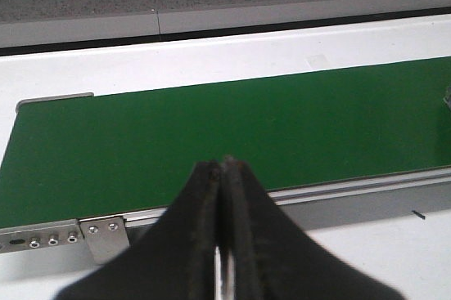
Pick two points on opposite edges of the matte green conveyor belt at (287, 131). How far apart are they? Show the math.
True size: about 42.9 cm
Edge pixels: (1, 167), (448, 111)
Size in the image = sqrt((448 - 1)^2 + (167 - 111)^2) = 450 px
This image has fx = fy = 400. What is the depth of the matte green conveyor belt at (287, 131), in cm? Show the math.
Distance from the camera = focal length * true size / size in the image = 400 * 42.9 / 450 = 38.1 cm
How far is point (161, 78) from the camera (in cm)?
56.7
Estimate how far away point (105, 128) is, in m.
0.398
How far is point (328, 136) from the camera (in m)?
0.386
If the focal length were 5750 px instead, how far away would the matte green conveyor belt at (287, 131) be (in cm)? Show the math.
Distance from the camera = focal length * true size / size in the image = 5750 * 42.9 / 450 = 548.2 cm
